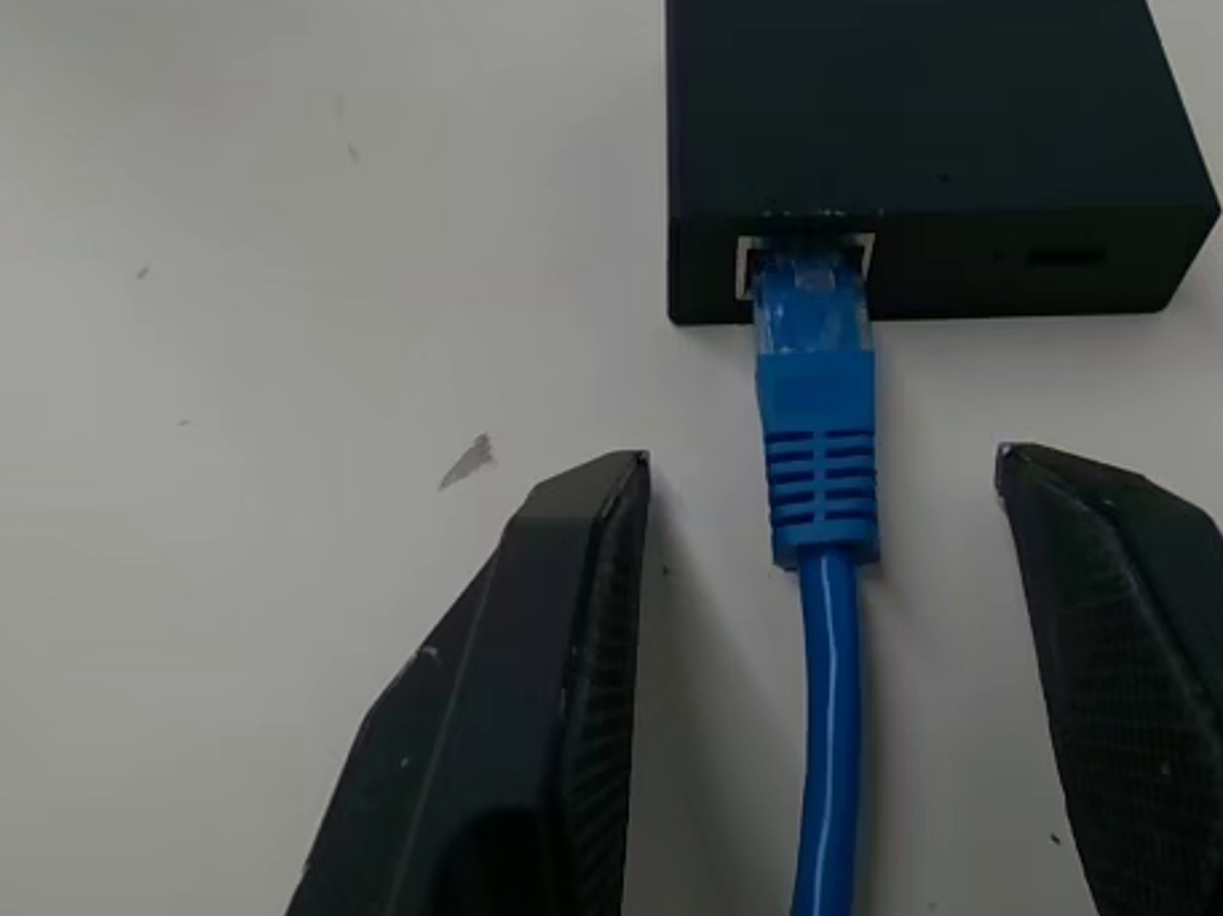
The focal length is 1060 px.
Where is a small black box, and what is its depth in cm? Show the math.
Position in the image: (951, 100)
Endpoints: (670, 129), (1186, 121)
Span in pixels = sqrt((1186 - 670)^2 + (129 - 121)^2) = 516 px
Physical span: about 5.4 cm
Depth = focal length * physical span / span in pixels = 1060 * 5.4 / 516 = 11.1 cm
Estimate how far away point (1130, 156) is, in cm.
10.8
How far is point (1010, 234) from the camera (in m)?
0.107
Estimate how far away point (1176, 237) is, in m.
0.108
